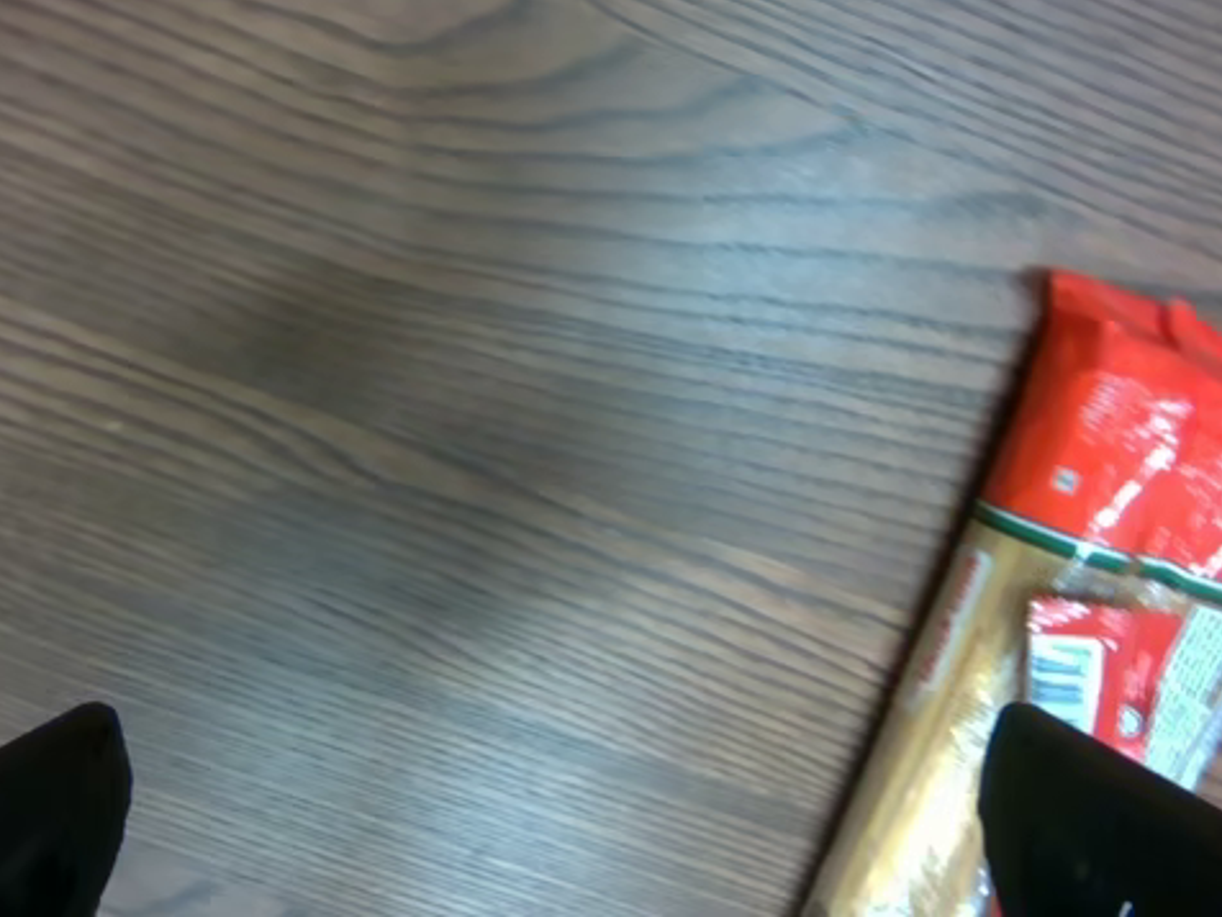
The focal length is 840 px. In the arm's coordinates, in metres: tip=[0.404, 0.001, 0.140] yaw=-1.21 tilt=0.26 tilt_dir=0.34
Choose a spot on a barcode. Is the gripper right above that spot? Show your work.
Barcode: pixel (1066, 658)
Spot straight below the gripper: (537, 473)
Error right in the picture ≈ 0.134 m
Error up in the picture ≈ -0.038 m
Picture right, in the arm's axes = (cos(yaw), sin(yaw)) = (cos(-1.21), sin(-1.21)) = (0.353, -0.936)
Picture up, in the arm's axes = (-sin(yaw), cos(yaw)) = (0.936, 0.353)
Move = error right × picture right + error up × picture up = 0.134 × (0.353, -0.936) + (-0.038) × (0.936, 0.353) = (0.012, -0.139) m
New position = tip + move = (0.404, 0.001) + (0.012, -0.139) = (0.416, -0.138) m
Distance to move = √(0.012² + (-0.139)²) = 0.140 m
Lined up (within 0.02 m)? 0.140 ≥ 0.02, so no
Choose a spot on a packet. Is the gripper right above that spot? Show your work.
Packet: pixel (1169, 471)
Spot straight below the gripper: (537, 473)
Error right in the picture ≈ 0.157 m
Error up in the picture ≈ 0.009 m
Picture right, in the arm's axes = (cos(yaw), sin(yaw)) = (cos(-1.21), sin(-1.21)) = (0.353, -0.936)
Picture up, in the arm's axes = (-sin(yaw), cos(yaw)) = (0.936, 0.353)
Move = error right × picture right + error up × picture up = 0.157 × (0.353, -0.936) + 0.009 × (0.936, 0.353) = (0.064, -0.144) m
New position = tip + move = (0.404, 0.001) + (0.064, -0.144) = (0.468, -0.143) m
Distance to move = √(0.064² + (-0.144)²) = 0.158 m
Lined up (within 0.02 m)? 0.158 ≥ 0.02, so no
